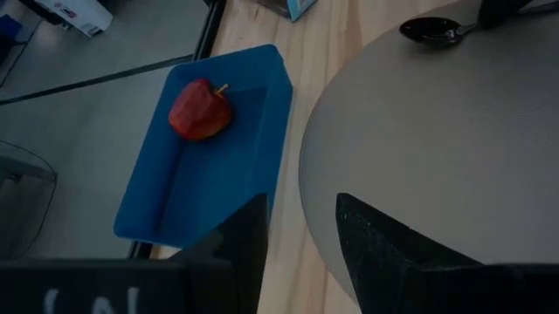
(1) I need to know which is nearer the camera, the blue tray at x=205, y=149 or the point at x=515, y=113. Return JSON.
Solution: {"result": "point at x=515, y=113"}
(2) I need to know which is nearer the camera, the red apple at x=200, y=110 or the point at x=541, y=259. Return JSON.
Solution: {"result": "point at x=541, y=259"}
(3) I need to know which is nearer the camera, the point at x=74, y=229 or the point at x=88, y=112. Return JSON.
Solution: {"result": "point at x=74, y=229"}
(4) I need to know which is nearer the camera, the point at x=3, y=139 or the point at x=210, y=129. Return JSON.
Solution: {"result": "point at x=210, y=129"}
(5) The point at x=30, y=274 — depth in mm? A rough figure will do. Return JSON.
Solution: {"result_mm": 35}
